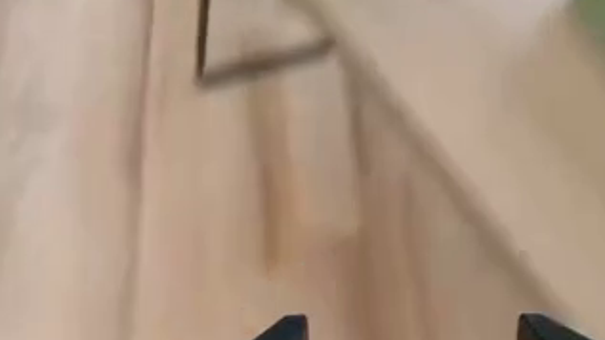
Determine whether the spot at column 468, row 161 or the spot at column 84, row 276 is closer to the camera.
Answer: The spot at column 468, row 161
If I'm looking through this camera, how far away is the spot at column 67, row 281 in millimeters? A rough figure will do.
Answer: 338 millimeters
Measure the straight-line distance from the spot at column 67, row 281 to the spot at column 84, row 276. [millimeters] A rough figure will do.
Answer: 9 millimeters
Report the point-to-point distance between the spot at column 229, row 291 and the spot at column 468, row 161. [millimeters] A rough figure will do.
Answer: 169 millimeters
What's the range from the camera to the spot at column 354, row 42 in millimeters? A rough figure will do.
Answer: 267 millimeters
